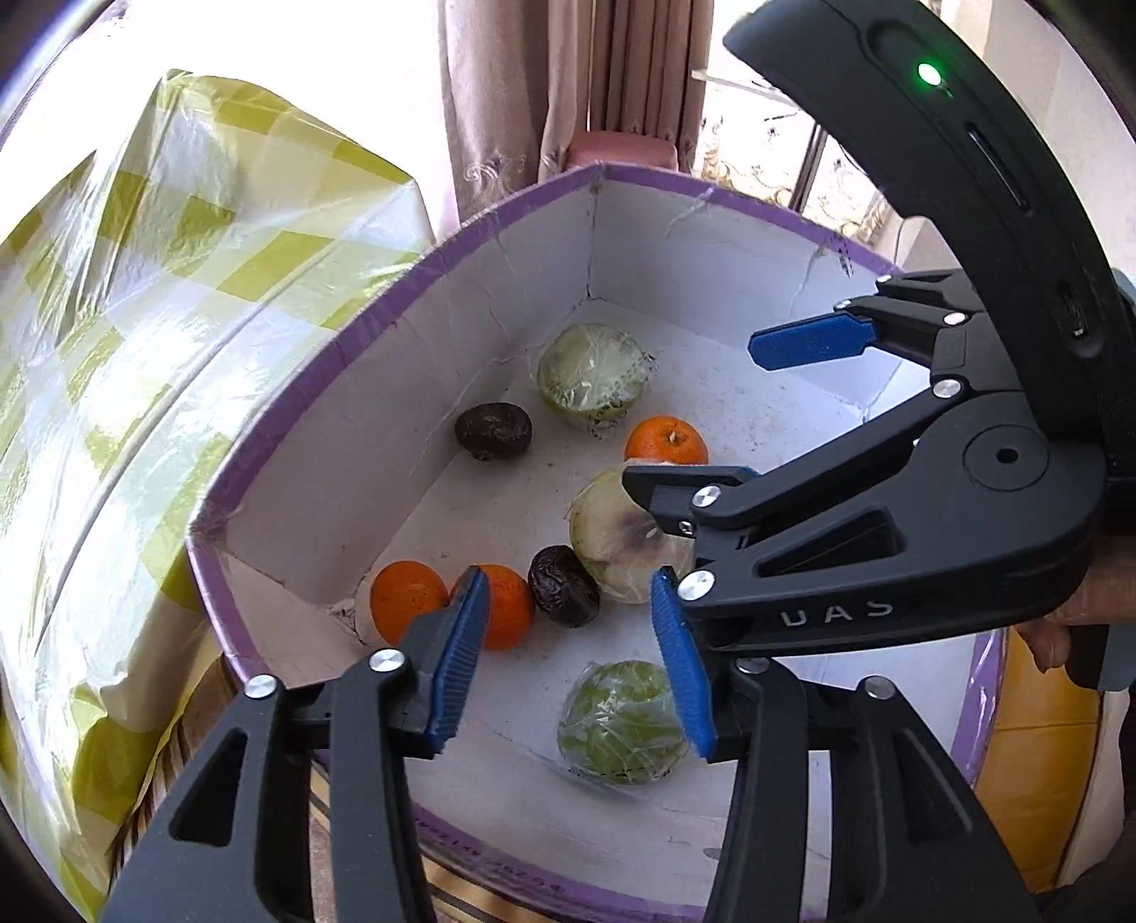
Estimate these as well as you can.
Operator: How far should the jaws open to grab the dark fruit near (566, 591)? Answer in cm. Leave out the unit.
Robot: 2.6
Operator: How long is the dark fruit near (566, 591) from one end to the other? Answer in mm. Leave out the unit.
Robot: 38
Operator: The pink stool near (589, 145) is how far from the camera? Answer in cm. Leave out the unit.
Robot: 85.9
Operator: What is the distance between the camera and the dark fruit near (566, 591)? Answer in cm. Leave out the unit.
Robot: 17.8
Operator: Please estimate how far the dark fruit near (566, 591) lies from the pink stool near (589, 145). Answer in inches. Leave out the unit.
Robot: 42.9
